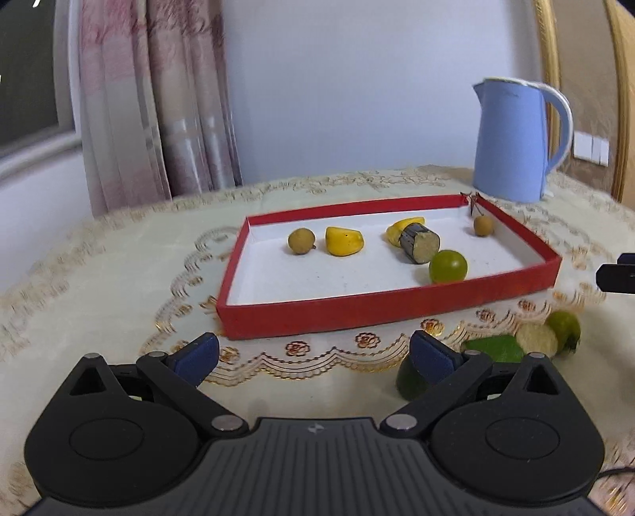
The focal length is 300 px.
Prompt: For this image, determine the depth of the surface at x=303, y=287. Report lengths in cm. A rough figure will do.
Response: ~28 cm

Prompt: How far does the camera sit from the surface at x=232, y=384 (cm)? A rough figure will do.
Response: ~19 cm

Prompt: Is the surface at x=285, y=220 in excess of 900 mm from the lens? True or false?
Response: False

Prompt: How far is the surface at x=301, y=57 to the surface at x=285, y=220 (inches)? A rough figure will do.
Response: ~40 in

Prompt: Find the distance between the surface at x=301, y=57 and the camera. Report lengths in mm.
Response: ~1009 mm

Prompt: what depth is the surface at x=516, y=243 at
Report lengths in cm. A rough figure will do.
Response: ~29 cm

